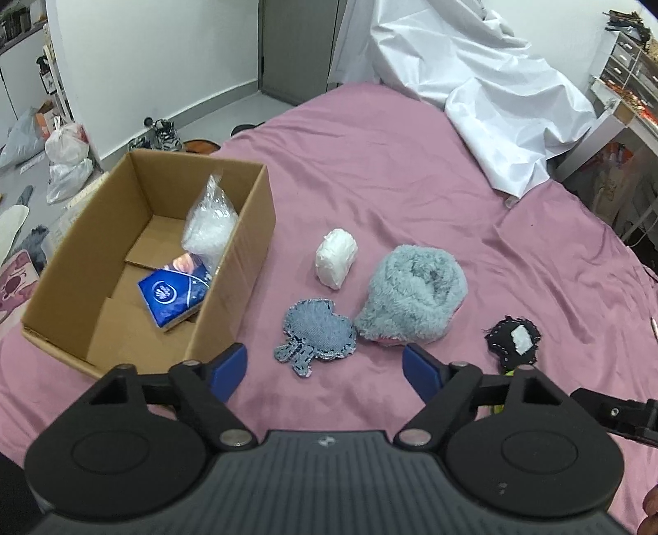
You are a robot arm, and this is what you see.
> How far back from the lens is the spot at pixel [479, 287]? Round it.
29 cm.
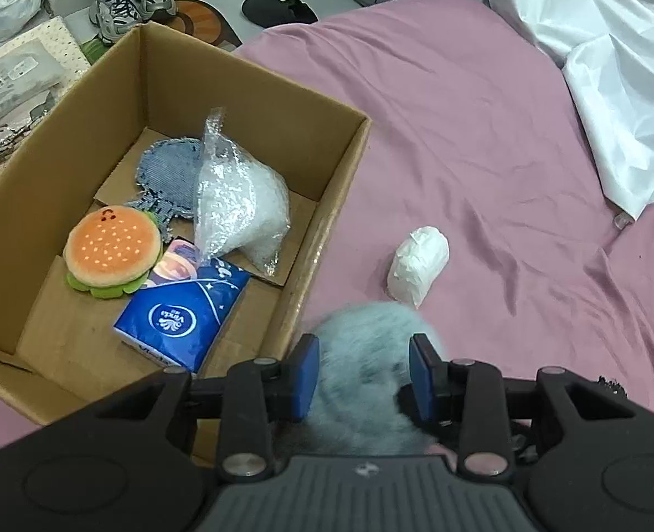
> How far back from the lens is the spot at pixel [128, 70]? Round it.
21 cm.
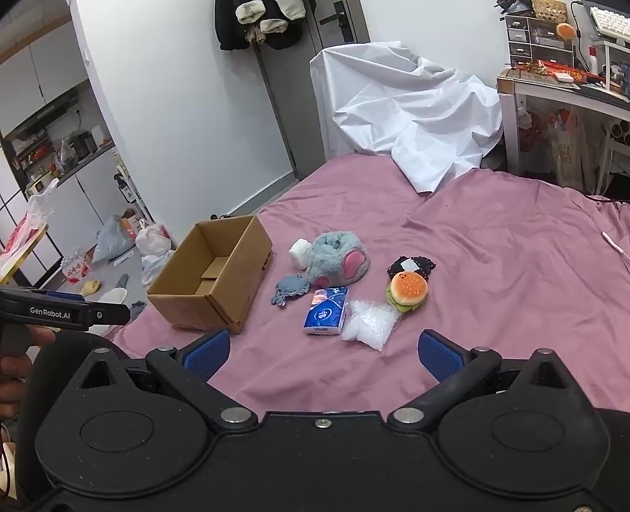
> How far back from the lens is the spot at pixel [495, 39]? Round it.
66 cm.
